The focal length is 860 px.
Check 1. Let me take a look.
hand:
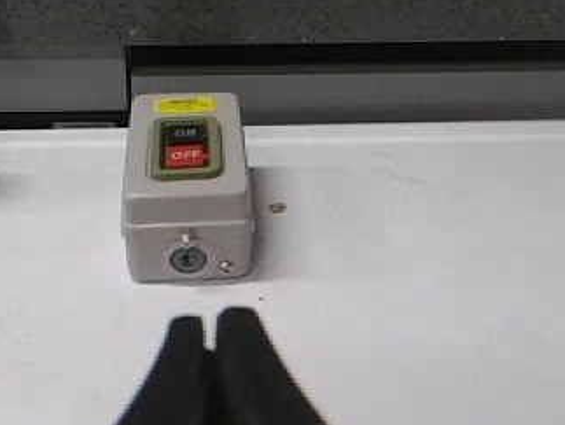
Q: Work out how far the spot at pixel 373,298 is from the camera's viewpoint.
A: about 0.393 m
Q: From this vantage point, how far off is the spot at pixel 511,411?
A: about 0.341 m
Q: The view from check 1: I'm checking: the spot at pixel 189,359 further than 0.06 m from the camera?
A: yes
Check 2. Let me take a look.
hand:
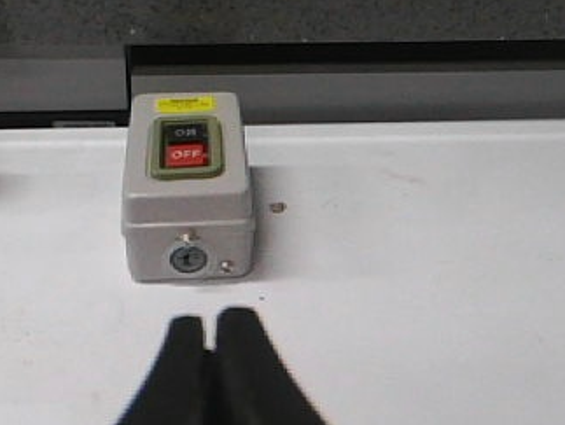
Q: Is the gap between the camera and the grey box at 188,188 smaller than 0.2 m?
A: no
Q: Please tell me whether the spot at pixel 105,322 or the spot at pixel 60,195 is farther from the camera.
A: the spot at pixel 60,195
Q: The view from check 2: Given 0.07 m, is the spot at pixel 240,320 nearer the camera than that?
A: no
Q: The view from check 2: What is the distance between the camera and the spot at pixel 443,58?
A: about 0.524 m
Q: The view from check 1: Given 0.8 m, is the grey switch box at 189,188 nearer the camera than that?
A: yes
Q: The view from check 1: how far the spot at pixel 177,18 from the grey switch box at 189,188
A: about 0.141 m
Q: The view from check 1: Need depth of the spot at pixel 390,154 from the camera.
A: about 0.498 m
